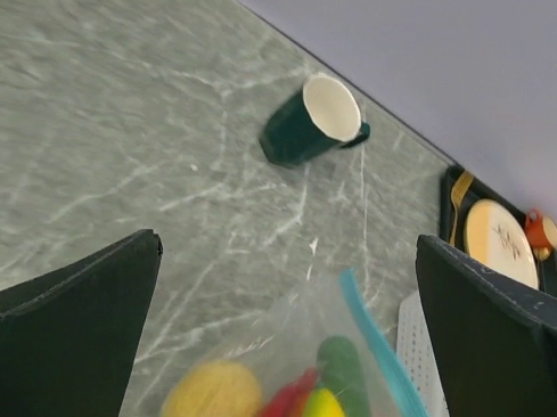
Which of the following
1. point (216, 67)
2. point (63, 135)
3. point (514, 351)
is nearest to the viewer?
point (514, 351)

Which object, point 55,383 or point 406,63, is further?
point 406,63

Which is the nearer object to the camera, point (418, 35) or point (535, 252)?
point (418, 35)

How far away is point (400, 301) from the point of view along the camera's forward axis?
618mm

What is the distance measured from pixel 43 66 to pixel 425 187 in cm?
57.1

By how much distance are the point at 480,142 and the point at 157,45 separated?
547 millimetres

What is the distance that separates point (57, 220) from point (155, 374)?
6.52 inches

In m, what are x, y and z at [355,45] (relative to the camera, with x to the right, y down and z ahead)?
(0.116, -0.246, 0.653)

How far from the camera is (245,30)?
62.4cm

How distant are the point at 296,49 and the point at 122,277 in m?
0.611

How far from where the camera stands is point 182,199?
1.600 feet

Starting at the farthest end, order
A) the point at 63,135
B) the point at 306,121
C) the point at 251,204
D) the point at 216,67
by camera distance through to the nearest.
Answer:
the point at 216,67 → the point at 251,204 → the point at 306,121 → the point at 63,135

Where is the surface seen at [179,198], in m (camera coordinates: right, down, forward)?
(-0.106, -0.011, 0.487)

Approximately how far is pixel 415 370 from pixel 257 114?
14.82 inches

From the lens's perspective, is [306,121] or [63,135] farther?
[306,121]

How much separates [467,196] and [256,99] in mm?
442

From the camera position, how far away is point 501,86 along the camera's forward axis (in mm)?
641

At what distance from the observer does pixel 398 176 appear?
2.319 ft

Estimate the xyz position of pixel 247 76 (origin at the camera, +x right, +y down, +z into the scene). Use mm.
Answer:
(-41, -178, 597)

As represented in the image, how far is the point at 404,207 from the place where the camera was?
0.690 meters

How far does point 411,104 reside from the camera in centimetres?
72.2

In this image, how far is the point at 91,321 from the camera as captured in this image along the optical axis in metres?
0.107

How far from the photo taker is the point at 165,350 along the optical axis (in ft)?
1.408
